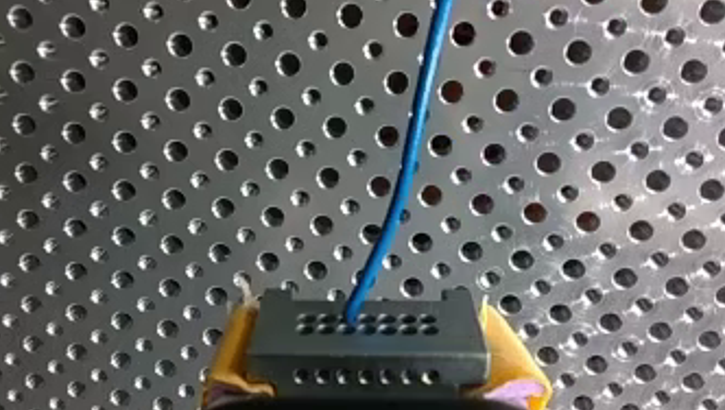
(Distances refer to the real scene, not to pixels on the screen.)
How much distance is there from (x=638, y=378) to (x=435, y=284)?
9.5 cm

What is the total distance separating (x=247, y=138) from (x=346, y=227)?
52mm

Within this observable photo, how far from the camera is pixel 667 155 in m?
0.242

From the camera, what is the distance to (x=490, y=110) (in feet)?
0.792

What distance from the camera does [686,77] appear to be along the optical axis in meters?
0.235

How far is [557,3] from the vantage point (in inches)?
8.96

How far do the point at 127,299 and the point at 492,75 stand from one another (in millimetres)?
176

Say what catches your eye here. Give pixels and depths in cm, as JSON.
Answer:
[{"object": "perforated tabletop", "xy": [90, 171], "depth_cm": 26.2}]

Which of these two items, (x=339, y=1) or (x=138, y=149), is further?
(x=138, y=149)

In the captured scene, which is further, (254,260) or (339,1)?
(254,260)

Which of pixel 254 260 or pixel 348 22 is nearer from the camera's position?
pixel 348 22

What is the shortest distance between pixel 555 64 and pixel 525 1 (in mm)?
24

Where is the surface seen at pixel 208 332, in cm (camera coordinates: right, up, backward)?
(-6.8, -5.6, -28.6)

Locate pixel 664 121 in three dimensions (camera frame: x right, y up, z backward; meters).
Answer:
(0.108, 0.030, -0.239)

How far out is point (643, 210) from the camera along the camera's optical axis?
249 millimetres

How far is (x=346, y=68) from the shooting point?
0.804 ft

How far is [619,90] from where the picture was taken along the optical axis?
0.235 meters

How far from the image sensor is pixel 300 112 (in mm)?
247
